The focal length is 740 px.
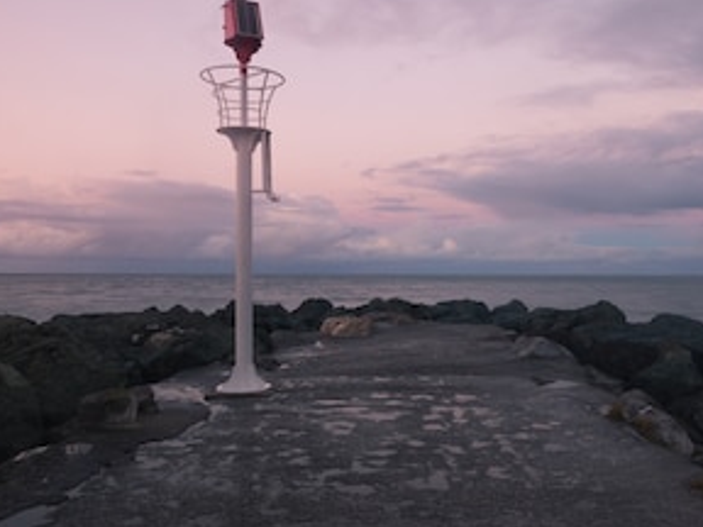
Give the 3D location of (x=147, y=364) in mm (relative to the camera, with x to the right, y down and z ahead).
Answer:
(-4472, 2329, 17233)

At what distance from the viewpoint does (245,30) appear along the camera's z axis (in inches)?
555

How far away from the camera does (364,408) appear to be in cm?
1261

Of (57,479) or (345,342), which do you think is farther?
(345,342)

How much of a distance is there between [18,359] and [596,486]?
32.0 ft

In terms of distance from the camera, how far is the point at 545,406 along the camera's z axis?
40.4 ft

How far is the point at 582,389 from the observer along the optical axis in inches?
543

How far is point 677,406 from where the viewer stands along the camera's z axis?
13.4 metres

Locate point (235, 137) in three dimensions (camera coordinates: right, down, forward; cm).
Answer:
(-206, -228, 1412)

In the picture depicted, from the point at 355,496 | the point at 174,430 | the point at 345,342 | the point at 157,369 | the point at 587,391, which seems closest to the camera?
the point at 355,496

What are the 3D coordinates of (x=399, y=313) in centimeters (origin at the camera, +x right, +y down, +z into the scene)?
(214, 219, 3117)

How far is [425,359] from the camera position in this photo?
18624mm

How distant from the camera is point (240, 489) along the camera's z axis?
817 cm

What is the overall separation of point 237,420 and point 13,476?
367 cm

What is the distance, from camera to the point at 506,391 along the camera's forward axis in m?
13.8

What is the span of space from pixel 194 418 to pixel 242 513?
495 cm

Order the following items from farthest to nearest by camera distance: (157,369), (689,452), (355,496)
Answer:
(157,369) → (689,452) → (355,496)

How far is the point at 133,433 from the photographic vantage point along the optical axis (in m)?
11.0

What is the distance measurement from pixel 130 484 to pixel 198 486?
2.54ft

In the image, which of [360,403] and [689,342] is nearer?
[360,403]

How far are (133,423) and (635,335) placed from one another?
41.3 ft

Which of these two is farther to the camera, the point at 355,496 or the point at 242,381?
the point at 242,381

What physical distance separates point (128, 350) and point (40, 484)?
459 inches
